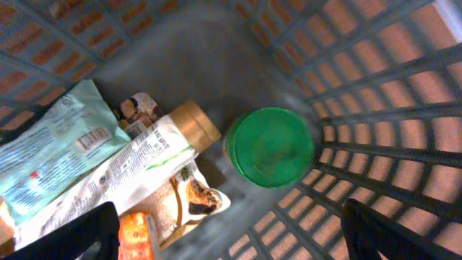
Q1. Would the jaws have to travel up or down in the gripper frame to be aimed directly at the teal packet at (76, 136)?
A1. down

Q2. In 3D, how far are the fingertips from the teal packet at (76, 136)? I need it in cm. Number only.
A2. 18.1

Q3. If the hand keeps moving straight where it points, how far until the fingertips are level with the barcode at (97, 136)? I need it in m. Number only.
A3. 0.115

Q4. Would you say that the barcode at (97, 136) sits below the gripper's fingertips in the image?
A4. no

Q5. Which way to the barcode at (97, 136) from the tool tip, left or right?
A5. left

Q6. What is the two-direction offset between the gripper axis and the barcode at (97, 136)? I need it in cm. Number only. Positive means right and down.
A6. -12.1, 2.5

